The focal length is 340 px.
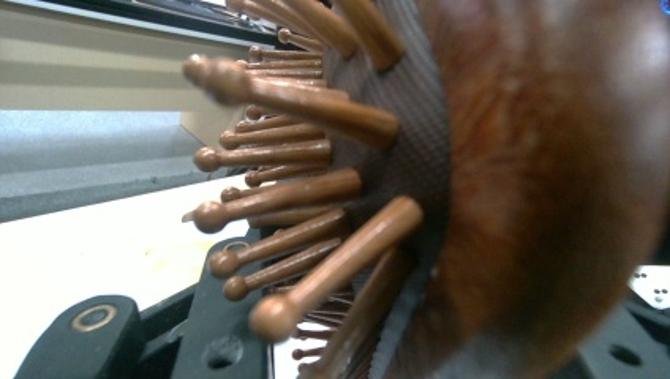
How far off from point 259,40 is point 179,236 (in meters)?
1.352

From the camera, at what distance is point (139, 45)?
133.5 cm

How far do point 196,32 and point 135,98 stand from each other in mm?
376

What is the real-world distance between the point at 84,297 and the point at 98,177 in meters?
1.465

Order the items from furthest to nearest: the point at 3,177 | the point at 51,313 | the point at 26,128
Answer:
1. the point at 26,128
2. the point at 3,177
3. the point at 51,313

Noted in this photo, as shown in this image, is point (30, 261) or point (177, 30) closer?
point (30, 261)

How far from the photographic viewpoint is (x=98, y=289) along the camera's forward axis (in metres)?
0.320

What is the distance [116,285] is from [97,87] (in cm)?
128.7

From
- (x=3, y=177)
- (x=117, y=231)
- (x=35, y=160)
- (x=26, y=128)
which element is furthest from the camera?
(x=26, y=128)

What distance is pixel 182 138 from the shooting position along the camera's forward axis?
6.776ft

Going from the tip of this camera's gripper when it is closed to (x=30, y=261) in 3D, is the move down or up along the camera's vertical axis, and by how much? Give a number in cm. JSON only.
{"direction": "down", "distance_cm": 6.1}

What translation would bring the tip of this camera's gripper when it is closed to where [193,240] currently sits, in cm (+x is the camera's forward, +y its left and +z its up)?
(30.2, 18.1, -5.5)

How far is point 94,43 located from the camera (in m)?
1.226

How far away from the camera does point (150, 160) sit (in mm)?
1766

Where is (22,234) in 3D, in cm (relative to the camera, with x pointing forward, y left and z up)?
(36.1, 33.1, -4.7)

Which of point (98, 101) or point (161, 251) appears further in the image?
point (98, 101)

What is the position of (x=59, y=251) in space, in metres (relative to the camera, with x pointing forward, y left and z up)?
(0.348, 0.283, -0.064)

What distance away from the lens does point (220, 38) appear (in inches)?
57.89

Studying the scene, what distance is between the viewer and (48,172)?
1.428 m

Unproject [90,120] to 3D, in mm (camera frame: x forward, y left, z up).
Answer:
(1853, 1330, 376)

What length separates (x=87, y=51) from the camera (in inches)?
48.18

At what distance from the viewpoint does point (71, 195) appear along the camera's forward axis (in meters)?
1.369

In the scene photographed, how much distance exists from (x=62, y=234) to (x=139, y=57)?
1.236 meters

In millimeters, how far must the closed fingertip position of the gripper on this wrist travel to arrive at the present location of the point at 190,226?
377

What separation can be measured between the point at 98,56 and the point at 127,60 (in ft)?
0.315
